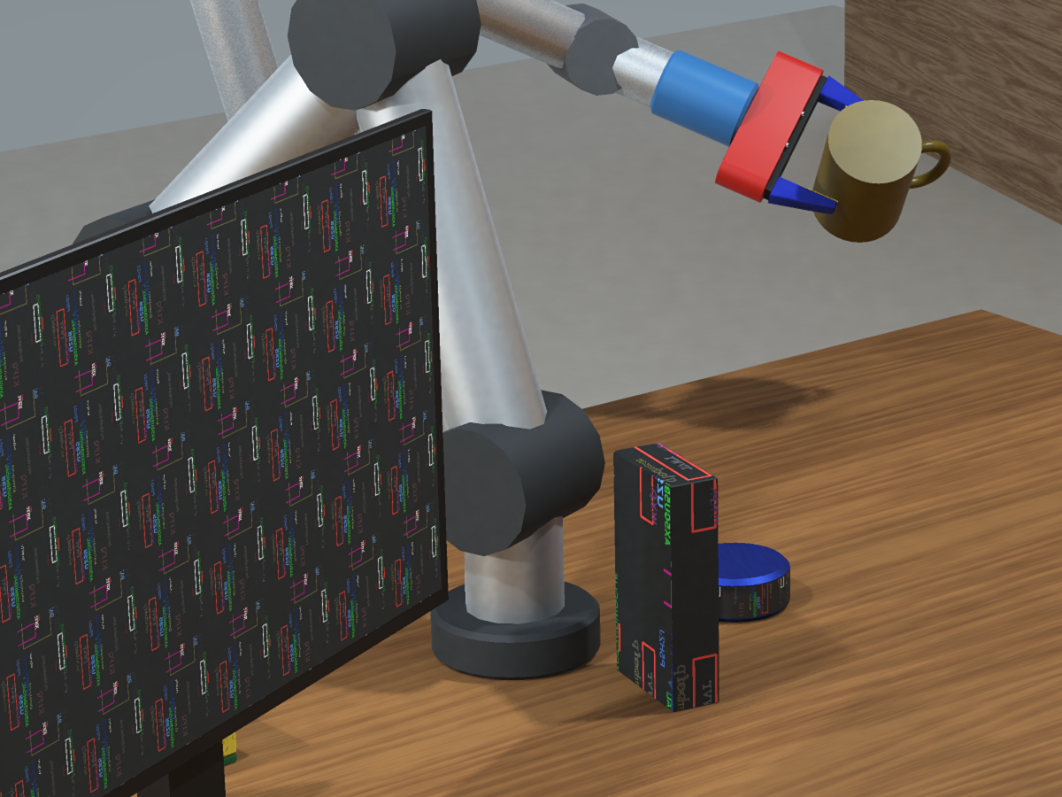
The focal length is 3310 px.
In the real world, the longest dimension of the box located at (666, 576) is about 0.2 m.
The z-distance from the camera to the box located at (666, 576) is 2.3 m.
The can appears at a camera distance of 2.5 m.
